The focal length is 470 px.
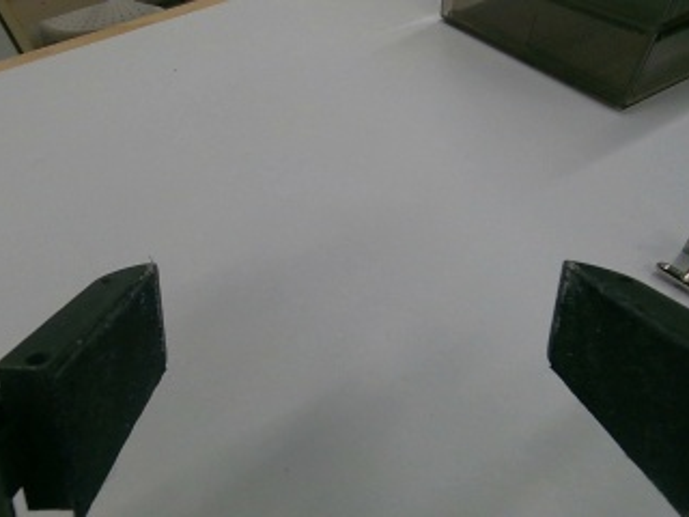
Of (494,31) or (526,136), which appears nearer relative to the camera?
(526,136)

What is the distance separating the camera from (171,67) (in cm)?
28.5

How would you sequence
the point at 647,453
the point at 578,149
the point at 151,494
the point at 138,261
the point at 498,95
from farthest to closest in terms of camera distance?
the point at 498,95 → the point at 578,149 → the point at 138,261 → the point at 151,494 → the point at 647,453

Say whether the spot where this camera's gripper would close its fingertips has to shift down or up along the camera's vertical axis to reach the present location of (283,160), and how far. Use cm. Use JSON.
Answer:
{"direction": "up", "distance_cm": 5.4}

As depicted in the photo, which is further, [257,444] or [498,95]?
[498,95]

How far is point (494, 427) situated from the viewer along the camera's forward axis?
0.14 meters

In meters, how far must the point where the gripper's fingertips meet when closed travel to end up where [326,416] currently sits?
0.05

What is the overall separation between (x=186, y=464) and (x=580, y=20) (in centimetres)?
25.0

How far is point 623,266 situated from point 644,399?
110mm

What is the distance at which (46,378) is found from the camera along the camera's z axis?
0.189 feet

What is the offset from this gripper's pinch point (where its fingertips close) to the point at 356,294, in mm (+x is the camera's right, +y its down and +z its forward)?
(4, 5, 54)

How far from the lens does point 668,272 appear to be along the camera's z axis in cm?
16.5

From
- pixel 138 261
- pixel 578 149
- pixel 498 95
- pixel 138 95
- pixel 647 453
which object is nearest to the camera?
pixel 647 453

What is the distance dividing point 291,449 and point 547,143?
0.568ft

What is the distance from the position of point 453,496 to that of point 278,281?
90mm

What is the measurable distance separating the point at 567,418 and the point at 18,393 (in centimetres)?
13.5

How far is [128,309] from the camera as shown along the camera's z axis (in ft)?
0.25

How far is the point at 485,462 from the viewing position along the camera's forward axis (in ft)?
0.43

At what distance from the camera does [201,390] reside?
14.5 cm

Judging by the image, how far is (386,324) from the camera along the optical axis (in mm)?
159

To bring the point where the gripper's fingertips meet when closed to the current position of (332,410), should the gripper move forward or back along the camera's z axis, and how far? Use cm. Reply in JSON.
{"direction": "forward", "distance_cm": 2.6}

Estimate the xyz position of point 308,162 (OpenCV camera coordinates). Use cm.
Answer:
(-1.7, -4.5, 21.7)

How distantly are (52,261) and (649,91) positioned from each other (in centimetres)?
28.2

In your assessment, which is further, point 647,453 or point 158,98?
point 158,98

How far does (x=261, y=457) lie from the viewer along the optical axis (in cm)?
13.1

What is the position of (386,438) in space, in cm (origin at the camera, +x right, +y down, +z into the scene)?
(1.2, 5.1, 13.5)

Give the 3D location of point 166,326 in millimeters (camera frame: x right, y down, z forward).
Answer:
(-63, 24, 161)
